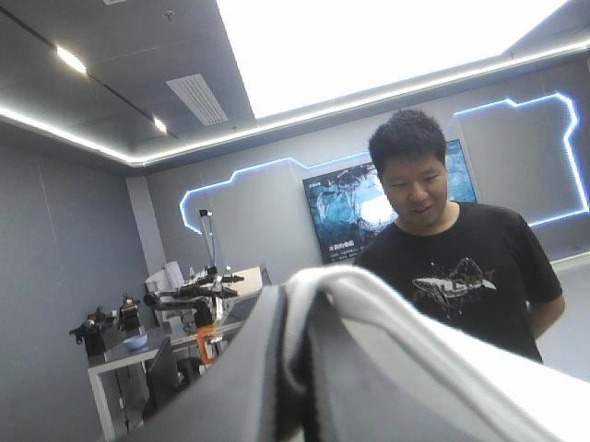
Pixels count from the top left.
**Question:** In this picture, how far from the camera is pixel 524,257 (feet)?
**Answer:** 3.1 feet

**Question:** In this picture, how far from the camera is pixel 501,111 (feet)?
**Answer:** 18.0 feet

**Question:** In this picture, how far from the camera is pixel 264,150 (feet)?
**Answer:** 19.5 feet

